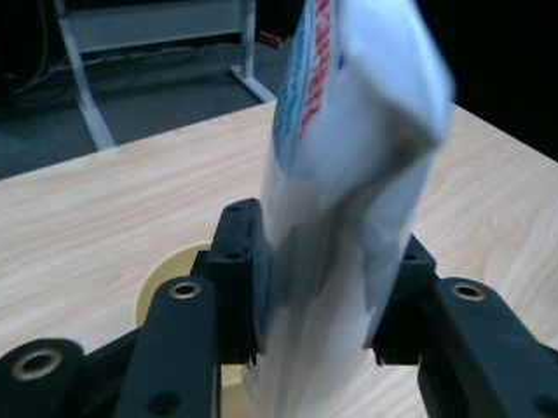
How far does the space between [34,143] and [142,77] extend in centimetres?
64.1

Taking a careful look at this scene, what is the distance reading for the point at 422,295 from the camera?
3.15 inches

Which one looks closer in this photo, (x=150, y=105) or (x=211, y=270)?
(x=211, y=270)

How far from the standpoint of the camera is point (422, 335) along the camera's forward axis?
7.8 centimetres

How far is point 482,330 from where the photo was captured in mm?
61

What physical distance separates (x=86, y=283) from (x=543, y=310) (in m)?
0.396

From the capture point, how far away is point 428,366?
2.99 inches

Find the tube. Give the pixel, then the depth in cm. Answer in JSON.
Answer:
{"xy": [351, 175], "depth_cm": 5.2}

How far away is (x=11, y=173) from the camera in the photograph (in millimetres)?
1284

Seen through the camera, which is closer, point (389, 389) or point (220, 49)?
point (389, 389)

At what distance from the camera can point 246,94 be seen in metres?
1.819

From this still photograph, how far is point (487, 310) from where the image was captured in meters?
0.067

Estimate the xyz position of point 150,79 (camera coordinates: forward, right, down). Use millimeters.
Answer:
(1830, -629, -636)

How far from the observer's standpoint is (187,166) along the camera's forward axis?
0.424m

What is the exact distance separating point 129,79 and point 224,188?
1.669 m

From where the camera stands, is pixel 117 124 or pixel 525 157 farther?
pixel 117 124

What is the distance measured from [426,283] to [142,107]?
5.791 feet

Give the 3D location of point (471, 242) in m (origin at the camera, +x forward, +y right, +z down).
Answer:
(0.387, 0.194, 0.034)
